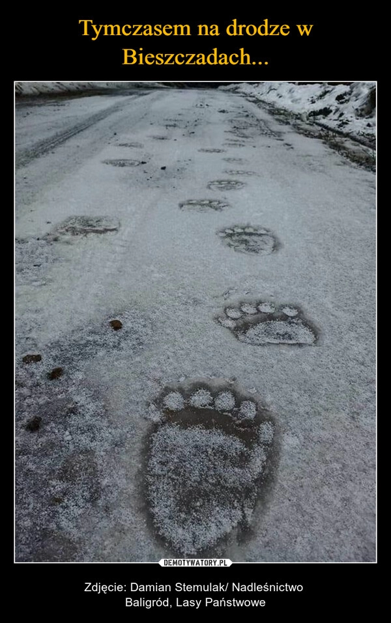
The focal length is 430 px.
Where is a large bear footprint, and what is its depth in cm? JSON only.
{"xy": [206, 464], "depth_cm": 53.5}
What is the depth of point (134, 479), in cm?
51.7
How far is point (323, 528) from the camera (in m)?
0.481
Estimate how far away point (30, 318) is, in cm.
75.0
